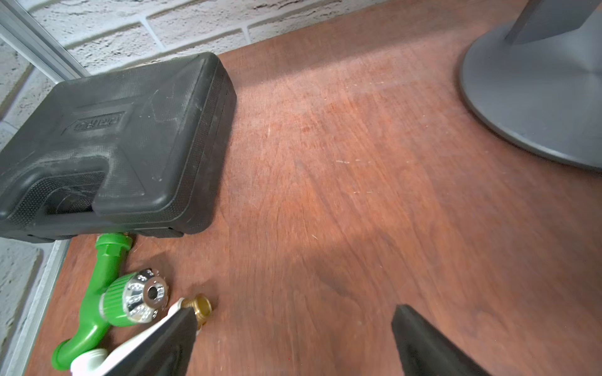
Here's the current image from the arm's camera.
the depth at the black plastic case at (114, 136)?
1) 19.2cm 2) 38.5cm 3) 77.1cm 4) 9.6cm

1) 19.2cm

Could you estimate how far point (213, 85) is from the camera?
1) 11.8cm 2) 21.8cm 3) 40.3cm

2) 21.8cm

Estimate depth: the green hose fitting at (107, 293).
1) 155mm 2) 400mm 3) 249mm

1) 155mm

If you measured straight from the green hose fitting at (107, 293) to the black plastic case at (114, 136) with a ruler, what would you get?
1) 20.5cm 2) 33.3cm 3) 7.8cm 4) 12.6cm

4) 12.6cm

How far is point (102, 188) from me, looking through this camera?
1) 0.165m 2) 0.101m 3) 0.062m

1) 0.165m

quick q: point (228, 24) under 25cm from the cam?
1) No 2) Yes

1) No

